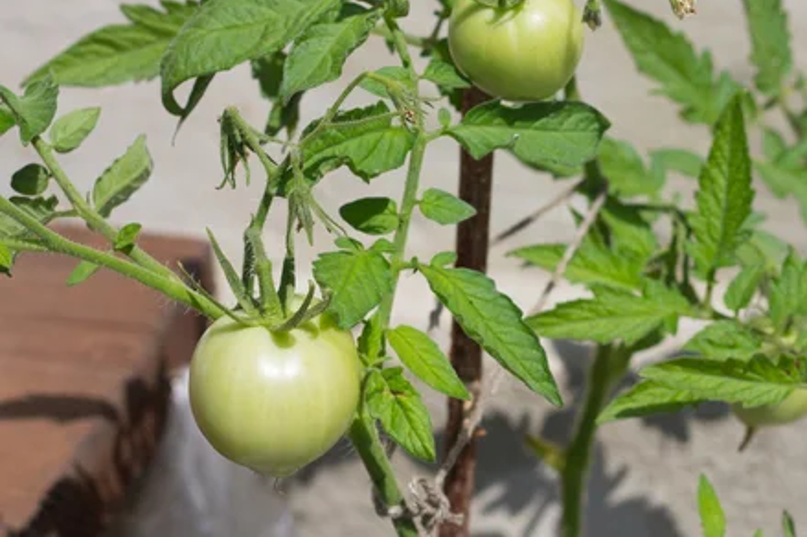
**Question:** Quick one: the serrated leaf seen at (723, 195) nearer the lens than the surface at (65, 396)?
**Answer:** yes

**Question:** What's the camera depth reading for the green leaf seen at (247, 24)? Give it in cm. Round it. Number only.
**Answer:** 62

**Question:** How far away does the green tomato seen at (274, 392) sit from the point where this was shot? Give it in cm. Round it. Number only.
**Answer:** 60

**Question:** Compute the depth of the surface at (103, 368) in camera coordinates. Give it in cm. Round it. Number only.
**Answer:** 97

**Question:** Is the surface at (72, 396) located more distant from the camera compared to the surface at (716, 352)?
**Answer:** yes

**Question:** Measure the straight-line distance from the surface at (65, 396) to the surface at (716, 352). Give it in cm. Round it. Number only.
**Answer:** 39

